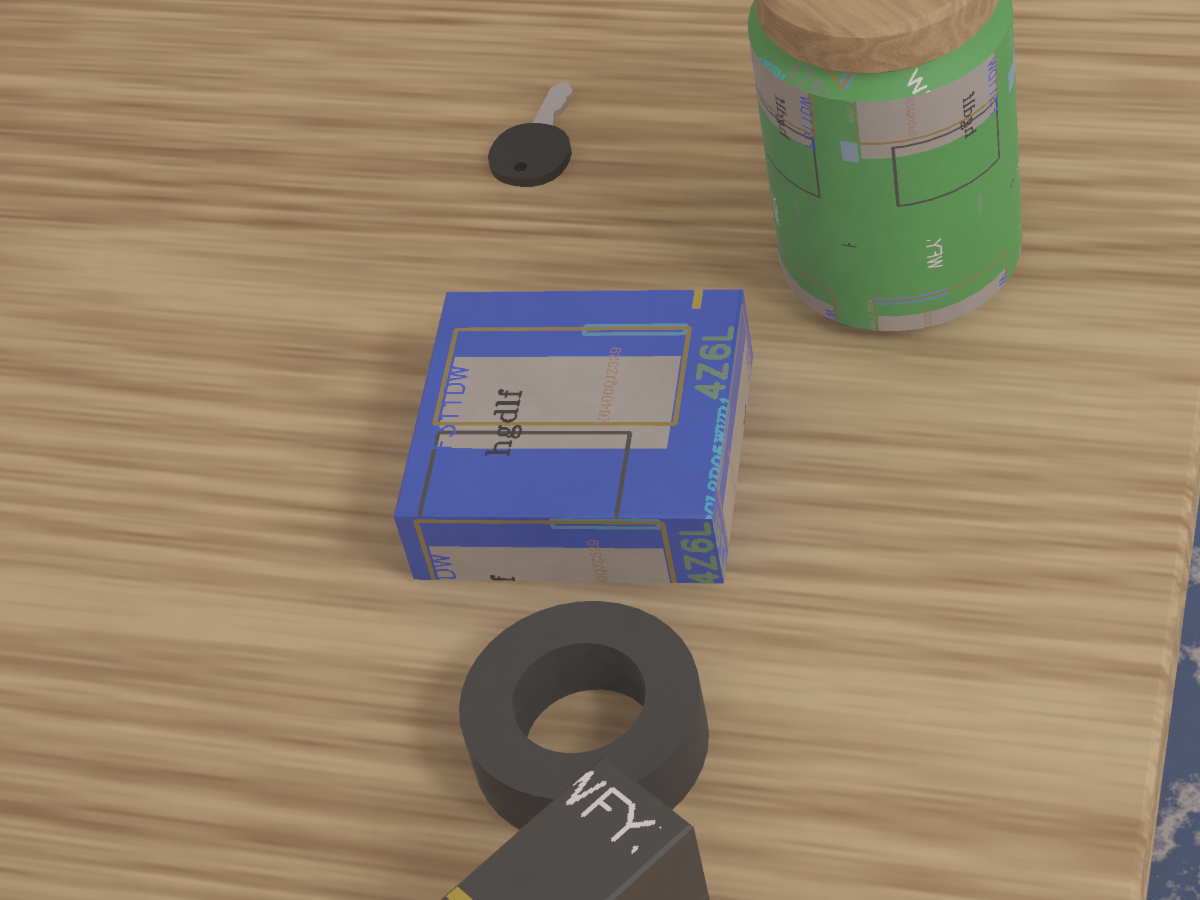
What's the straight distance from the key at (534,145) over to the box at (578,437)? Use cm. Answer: approximately 14.2 cm
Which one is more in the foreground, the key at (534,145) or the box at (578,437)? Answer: the box
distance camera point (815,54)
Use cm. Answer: approximately 64.8 cm
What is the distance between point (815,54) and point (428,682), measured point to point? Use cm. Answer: approximately 18.2 cm
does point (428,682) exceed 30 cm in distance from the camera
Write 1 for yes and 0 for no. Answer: 1
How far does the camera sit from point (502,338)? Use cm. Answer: approximately 70.0 cm
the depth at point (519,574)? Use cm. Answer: approximately 67.7 cm
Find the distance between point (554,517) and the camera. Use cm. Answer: approximately 65.8 cm
